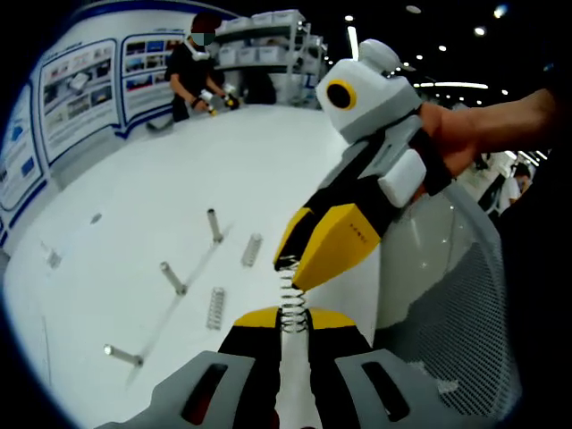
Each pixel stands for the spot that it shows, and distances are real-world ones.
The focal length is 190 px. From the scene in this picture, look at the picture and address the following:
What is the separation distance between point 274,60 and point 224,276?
2540mm

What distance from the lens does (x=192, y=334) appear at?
0.547ft

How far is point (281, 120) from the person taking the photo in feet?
3.203

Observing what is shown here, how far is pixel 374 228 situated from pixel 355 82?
10.2cm

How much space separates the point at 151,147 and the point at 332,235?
34.90 inches

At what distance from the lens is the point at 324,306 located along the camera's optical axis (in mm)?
213

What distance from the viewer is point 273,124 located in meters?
0.863

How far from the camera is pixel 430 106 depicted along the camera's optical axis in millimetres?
104

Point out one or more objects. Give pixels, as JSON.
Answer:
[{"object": "small coiled wire spring", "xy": [288, 290]}]

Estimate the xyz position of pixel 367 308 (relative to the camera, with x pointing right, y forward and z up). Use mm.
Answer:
(101, 209, -115)

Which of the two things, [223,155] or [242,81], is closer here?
[223,155]

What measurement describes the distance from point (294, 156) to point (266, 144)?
0.455 feet

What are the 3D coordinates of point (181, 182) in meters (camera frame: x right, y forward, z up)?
(-0.260, 0.403, 0.088)

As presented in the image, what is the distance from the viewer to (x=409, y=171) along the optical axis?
0.083 metres

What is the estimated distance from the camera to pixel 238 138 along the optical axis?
2.191 feet

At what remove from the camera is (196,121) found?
0.984m

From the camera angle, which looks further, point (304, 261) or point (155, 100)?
point (155, 100)

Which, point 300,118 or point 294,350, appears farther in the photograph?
point 300,118
